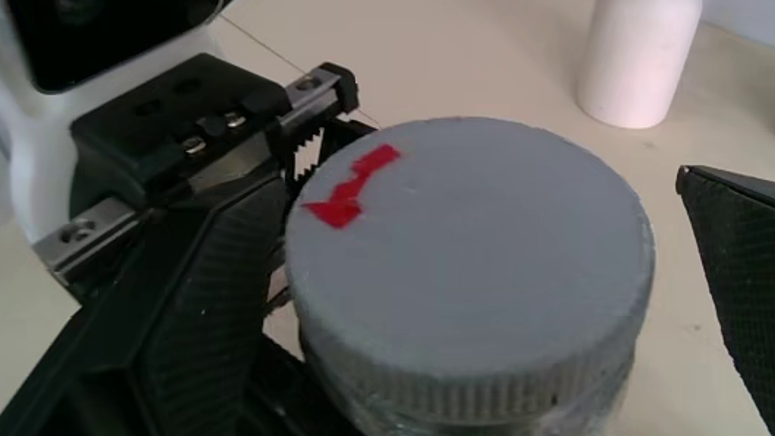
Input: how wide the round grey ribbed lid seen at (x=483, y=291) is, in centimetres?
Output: About 4.5 centimetres
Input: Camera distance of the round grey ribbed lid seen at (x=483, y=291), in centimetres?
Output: About 6.7 centimetres
